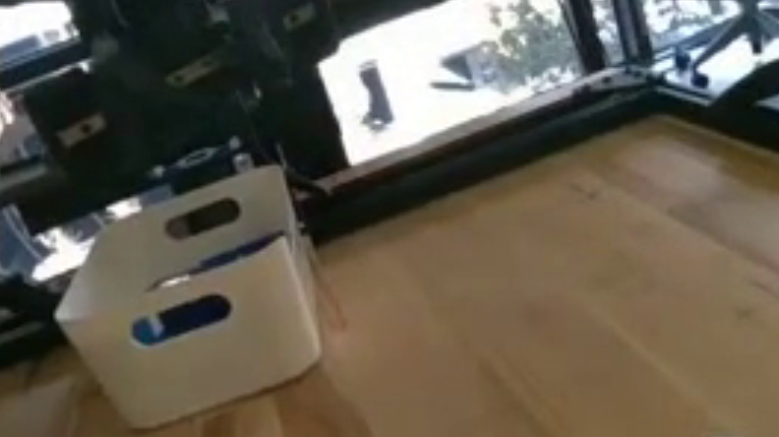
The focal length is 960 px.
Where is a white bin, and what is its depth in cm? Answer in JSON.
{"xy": [184, 314], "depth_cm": 53.9}
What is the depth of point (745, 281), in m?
0.501
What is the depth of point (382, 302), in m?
0.627
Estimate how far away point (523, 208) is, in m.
0.696
